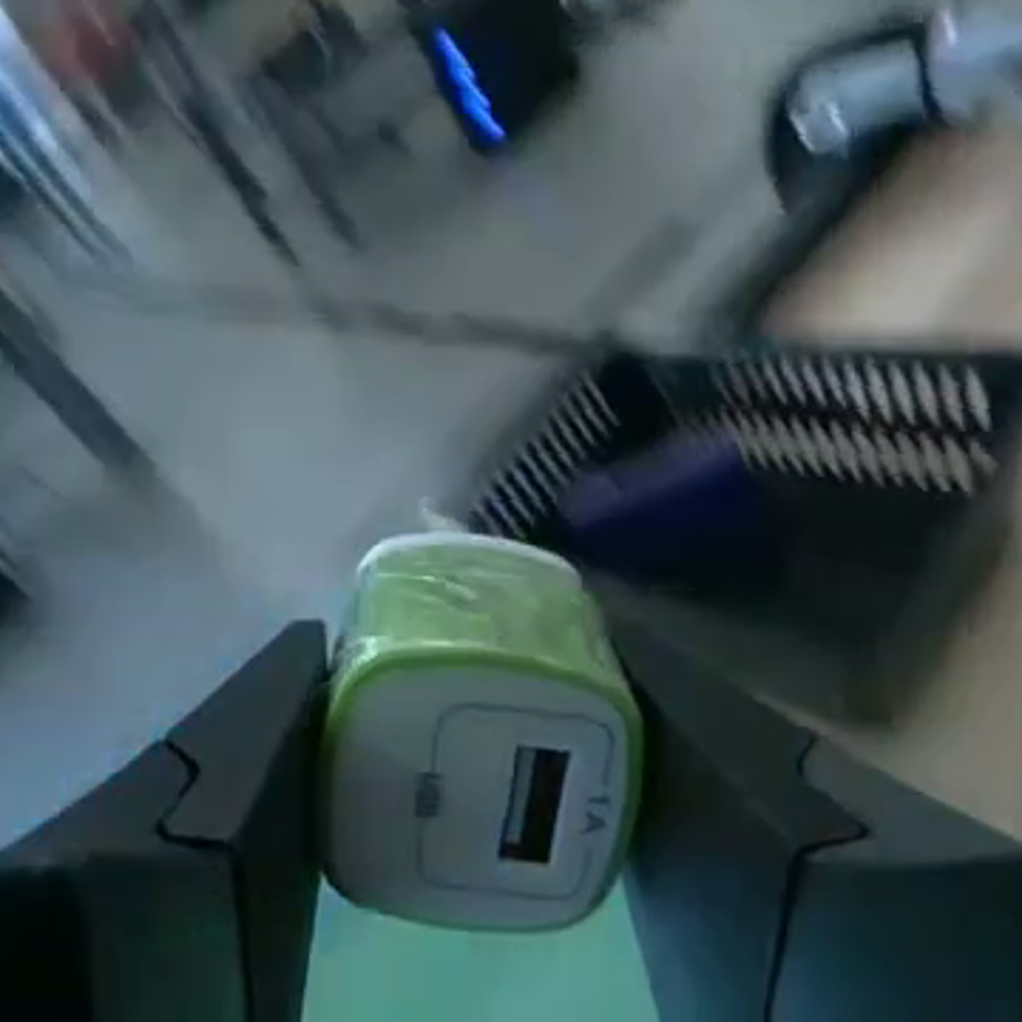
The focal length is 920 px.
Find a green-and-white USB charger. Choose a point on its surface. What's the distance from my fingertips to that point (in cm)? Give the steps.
Where the fingertips would meet: pixel (468, 681), depth ≈ 11.0 cm
Green-and-white USB charger: pixel (481, 708), depth ≈ 8.1 cm
Forward = object depth − fingertip depth = 8.1 − 11.0 = -2.9 cm
Right of the fingertips ≈ -0.1 cm
Down from the fingertips ≈ -0.3 cm
Straight-line distance = √(forward² + right² + down²) = √((-2.9)² + (-0.1)² + (-0.3)²) = 2.9 cm
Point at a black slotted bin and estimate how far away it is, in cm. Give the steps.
Position in the image: (872, 435)
Edge pixels: (619, 355), (986, 571)
Apparent span = √((986 − 619)² + (571 − 355)²) = 426 px
True span ≈ 14.2 cm
Distance from the camera = focal length × true span ÷ apparent span = 920 × 14.2 ÷ 426 = 30.7 cm
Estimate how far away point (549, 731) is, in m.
0.081
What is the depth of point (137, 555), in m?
2.344
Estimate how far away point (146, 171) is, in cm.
299.9
